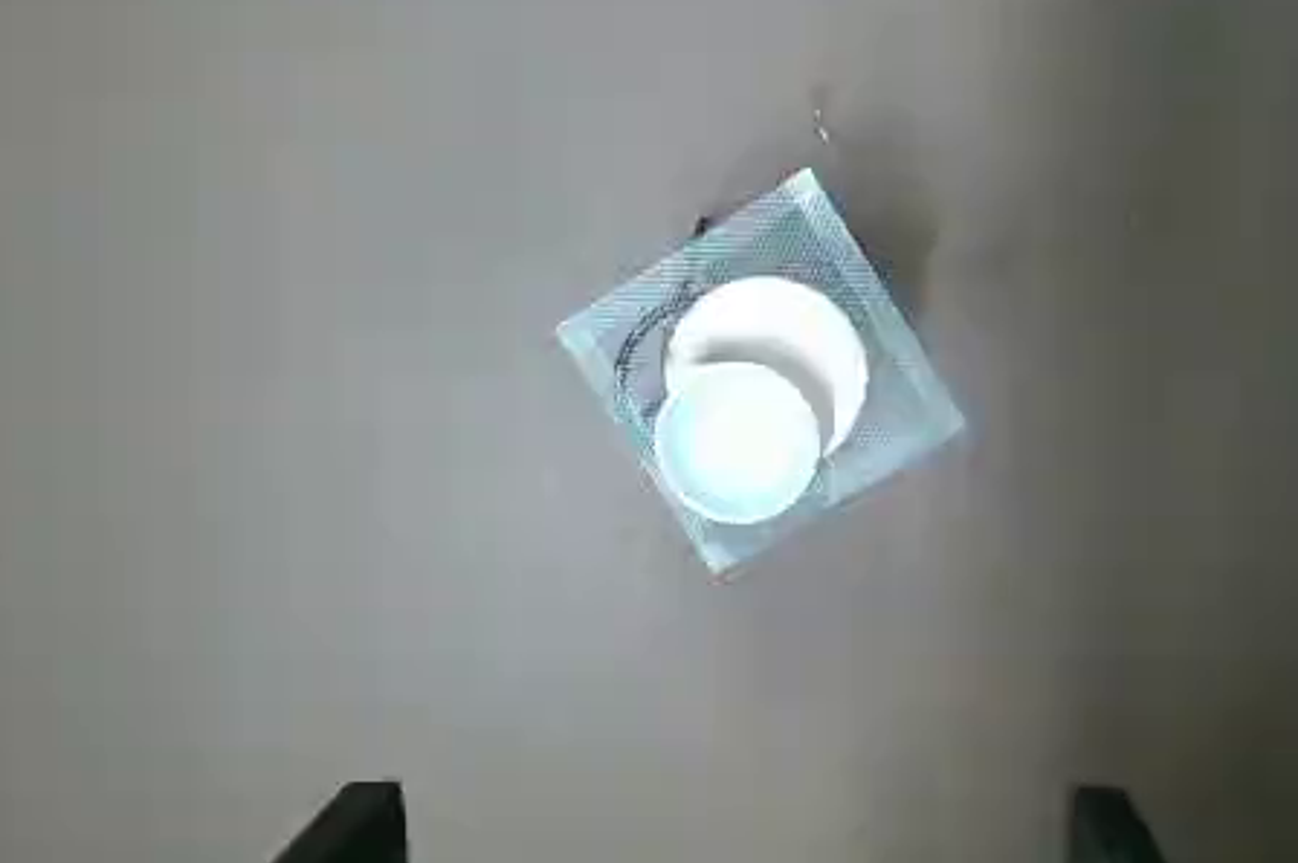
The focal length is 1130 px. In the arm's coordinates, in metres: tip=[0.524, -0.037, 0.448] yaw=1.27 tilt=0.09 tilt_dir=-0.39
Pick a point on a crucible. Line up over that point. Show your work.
Crucible: pixel (751, 395)
Going straight down, the gripper lands at: (802, 404)
Error right in the picture ≈ -0.020 m
Error up in the picture ≈ 0.003 m
Picture right, in the arm's axes = (cos(yaw), sin(yaw)) = (cos(1.27), sin(1.27)) = (0.296, 0.955)
Picture up, in the arm's axes = (-sin(yaw), cos(yaw)) = (-0.955, 0.296)
Move = error right × picture right + error up × picture up = -0.020 × (0.296, 0.955) + 0.003 × (-0.955, 0.296) = (-0.009, -0.018) m
Target = tip + move = (0.524, -0.037) + (-0.009, -0.018) = (0.515, -0.055) m
Distance to move = √((-0.009)² + (-0.018)²) = 0.02012 m
Lined up before moving (within 0.02 m)? 0.02012 ≥ 0.02, so no
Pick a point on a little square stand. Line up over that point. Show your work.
Little square stand: pixel (893, 424)
Going straight down, the gripper lands at: (802, 404)
Error right in the picture ≈ 0.038 m
Error up in the picture ≈ -0.013 m
Picture right, in the arm's axes = (cos(yaw), sin(yaw)) = (cos(1.27), sin(1.27)) = (0.296, 0.955)
Picture up, in the arm's axes = (-sin(yaw), cos(yaw)) = (-0.955, 0.296)
Move = error right × picture right + error up × picture up = 0.038 × (0.296, 0.955) + (-0.013) × (-0.955, 0.296) = (0.024, 0.032) m
Target = tip + move = (0.524, -0.037) + (0.024, 0.032) = (0.548, -0.005) m
Distance to move = √(0.024² + 0.032²) = 0.040 m
Lined up before moving (within 0.02 m)? 0.040 ≥ 0.02, so no
